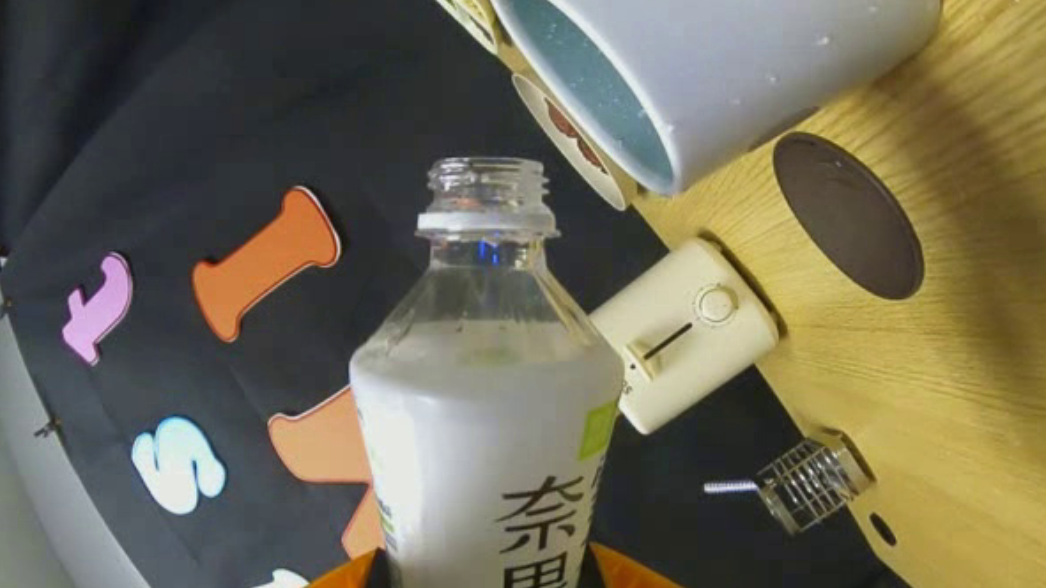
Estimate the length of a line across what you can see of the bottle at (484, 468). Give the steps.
Physical span ≈ 4.5 cm
Endpoints: (370, 468), (602, 468)
Span in pixels = 602 - 370 = 232 px
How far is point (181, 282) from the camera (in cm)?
96.6
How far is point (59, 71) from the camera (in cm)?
97.3
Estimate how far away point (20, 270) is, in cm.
126.0
